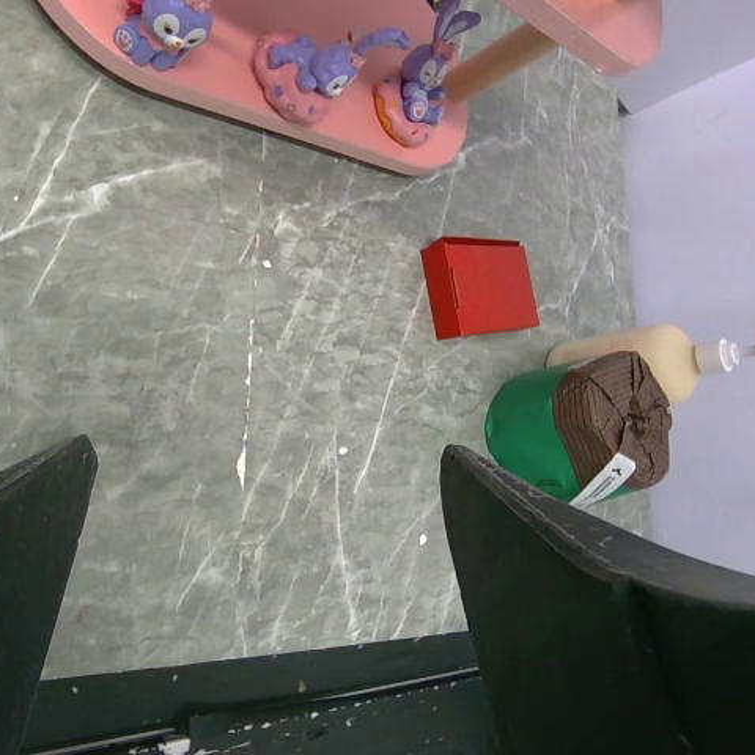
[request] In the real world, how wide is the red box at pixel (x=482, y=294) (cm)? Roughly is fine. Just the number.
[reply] 9
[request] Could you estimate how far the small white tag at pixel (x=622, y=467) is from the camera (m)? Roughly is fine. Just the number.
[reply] 0.47
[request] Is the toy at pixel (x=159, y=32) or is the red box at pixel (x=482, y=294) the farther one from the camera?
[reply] red box
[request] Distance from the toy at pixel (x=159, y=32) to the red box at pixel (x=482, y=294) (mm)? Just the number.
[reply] 338
